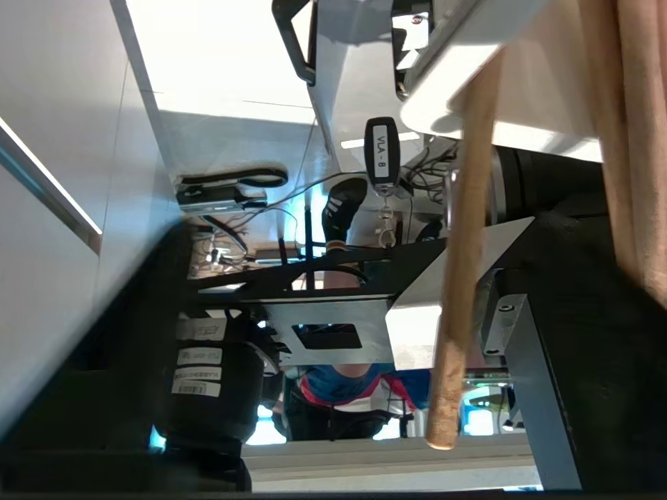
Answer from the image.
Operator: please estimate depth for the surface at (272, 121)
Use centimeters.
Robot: 110.6 cm
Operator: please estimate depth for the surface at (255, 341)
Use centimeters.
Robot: 36.5 cm
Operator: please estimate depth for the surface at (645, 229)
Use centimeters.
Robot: 10.5 cm
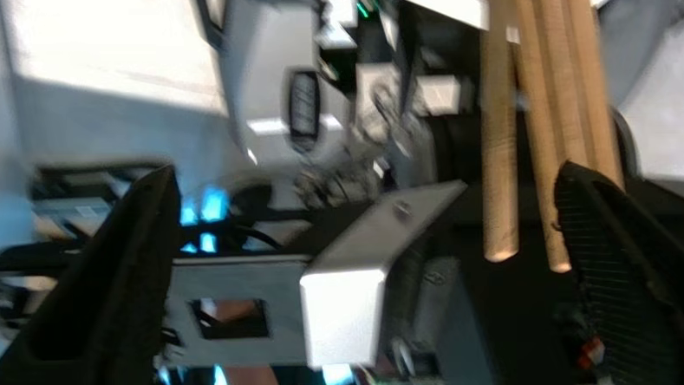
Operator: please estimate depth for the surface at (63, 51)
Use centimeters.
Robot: 97.5 cm
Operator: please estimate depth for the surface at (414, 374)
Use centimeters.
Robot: 46.0 cm
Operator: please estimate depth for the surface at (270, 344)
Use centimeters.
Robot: 41.3 cm
